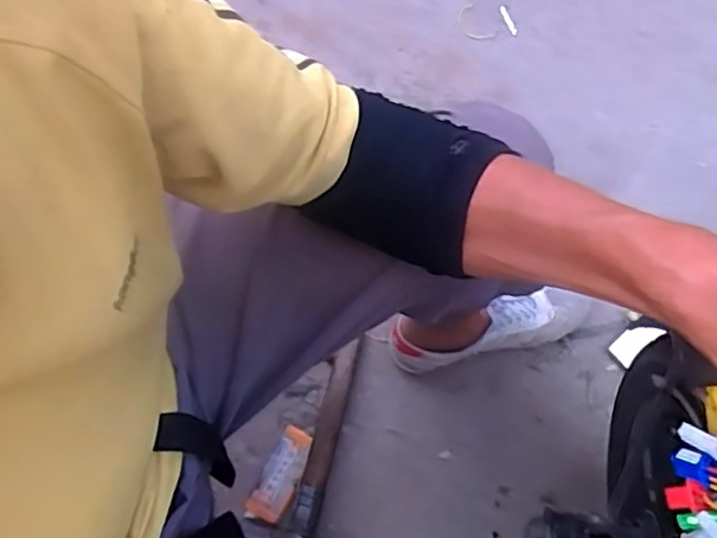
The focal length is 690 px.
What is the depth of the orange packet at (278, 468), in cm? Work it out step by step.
Endpoints: (305, 430), (256, 520)
Actual span ~ 13.3 cm
Span in pixels = sqrt((305 - 256)**2 + (520 - 430)**2) = 102 px
Depth = focal length * actual span / span in pixels = 690 * 13.3 / 102 = 90.0 cm
